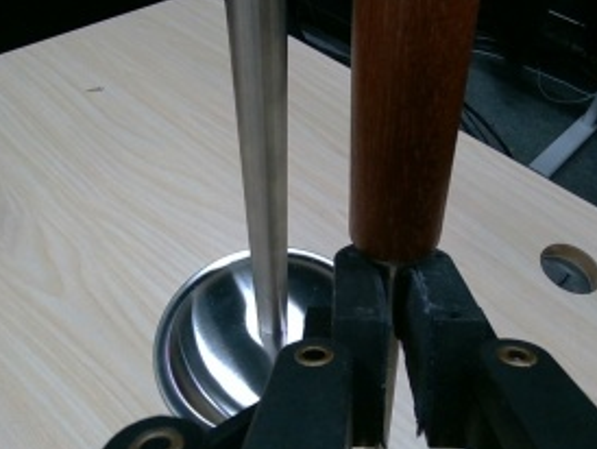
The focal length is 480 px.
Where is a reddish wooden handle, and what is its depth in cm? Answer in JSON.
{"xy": [410, 25], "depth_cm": 7.0}
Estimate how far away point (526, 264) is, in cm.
37.5
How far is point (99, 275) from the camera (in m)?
0.33
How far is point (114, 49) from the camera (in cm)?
50.6
